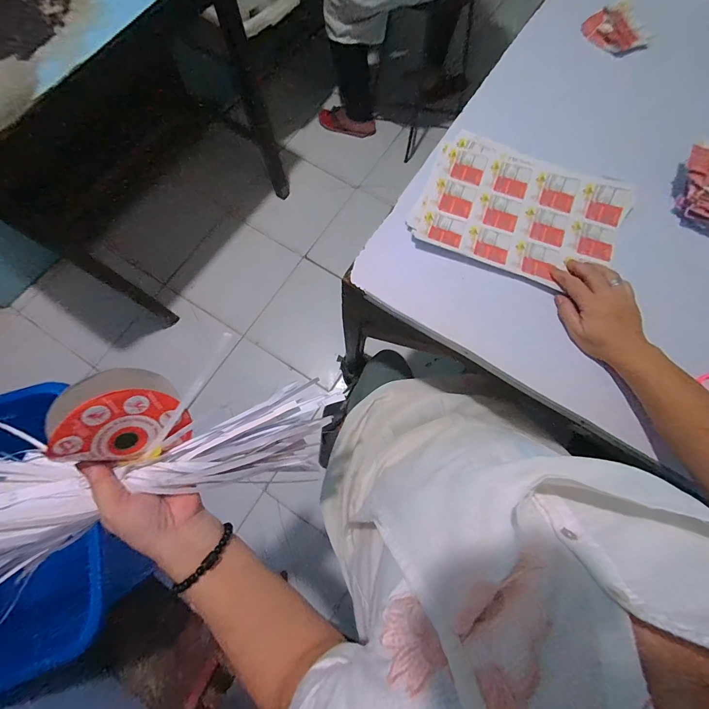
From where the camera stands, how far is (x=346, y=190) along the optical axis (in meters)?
1.43

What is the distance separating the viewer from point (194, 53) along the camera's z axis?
108.8cm

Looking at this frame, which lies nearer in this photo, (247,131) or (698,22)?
(698,22)

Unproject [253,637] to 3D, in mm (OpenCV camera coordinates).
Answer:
(-95, 266, 312)

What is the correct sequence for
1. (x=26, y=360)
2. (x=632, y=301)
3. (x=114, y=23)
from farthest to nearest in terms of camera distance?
1. (x=26, y=360)
2. (x=114, y=23)
3. (x=632, y=301)

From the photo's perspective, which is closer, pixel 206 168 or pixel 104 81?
pixel 104 81

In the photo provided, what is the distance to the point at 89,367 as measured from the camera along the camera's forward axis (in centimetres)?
131.3

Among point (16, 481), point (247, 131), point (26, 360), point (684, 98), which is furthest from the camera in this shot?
point (26, 360)

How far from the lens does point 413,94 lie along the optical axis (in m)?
1.37

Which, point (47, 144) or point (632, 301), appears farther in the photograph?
point (47, 144)

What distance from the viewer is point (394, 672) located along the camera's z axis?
0.18 meters

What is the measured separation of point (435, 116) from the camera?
1.42 m

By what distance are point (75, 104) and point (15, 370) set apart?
1.19 metres

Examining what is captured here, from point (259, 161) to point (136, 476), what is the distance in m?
1.39

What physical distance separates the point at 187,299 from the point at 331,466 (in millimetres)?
1071

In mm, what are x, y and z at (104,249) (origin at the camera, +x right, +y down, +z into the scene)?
(-905, -379, 1197)

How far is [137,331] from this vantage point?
1334mm

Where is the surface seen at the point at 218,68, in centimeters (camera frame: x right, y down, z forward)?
(-46.7, -98.1, 113.7)

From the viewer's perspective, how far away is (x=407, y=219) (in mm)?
529

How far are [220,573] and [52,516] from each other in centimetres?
15.3

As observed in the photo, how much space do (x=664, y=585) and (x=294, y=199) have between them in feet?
5.07

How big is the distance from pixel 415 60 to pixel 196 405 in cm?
154.2

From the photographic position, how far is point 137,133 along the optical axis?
113.5 centimetres
